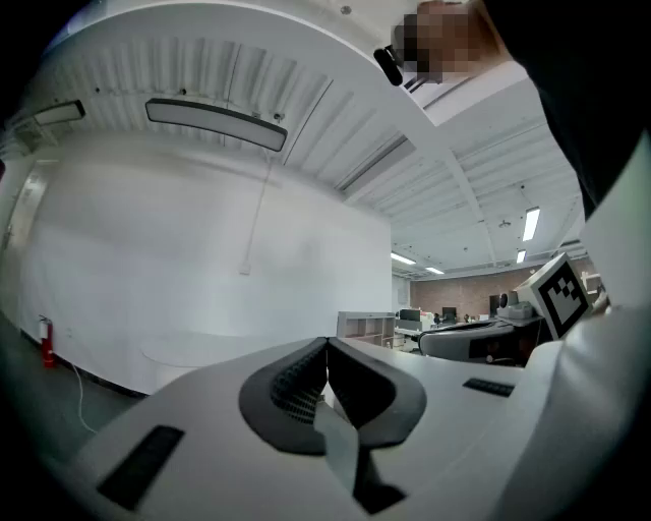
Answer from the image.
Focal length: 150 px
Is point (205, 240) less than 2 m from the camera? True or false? True
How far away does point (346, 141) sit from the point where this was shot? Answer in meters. 1.31 m
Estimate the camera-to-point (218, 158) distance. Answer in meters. 1.20 m
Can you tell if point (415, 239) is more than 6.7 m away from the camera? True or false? False
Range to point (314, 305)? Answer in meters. 1.52 m
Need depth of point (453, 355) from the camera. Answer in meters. 0.11 m
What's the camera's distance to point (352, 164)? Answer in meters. 1.57 m
